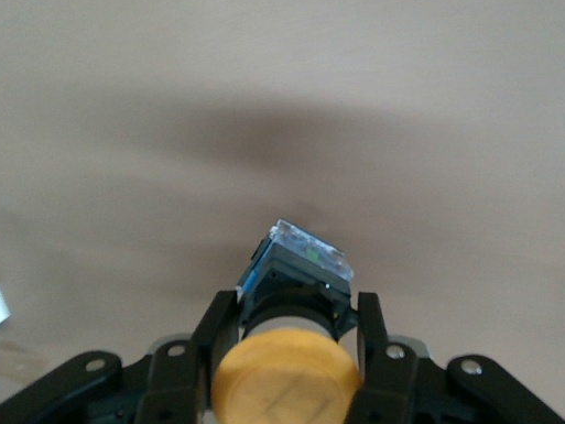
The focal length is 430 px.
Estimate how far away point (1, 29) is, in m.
0.205
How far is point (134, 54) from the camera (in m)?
0.210
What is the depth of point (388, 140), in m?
0.225
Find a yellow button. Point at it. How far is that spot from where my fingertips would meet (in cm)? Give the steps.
Where the fingertips would meet: at (299, 317), depth: about 16.4 cm
Yellow button: at (286, 376), depth: about 10.4 cm
Ahead = object depth - fingertip depth = 10.4 - 16.4 = -6.0 cm
Right of the fingertips: about 0.1 cm
Down from the fingertips: about -0.7 cm
Total distance = sqrt(ahead^2 + right^2 + down^2) = sqrt((-6.0)^2 + 0.1^2 + (-0.7)^2) = 6.0 cm
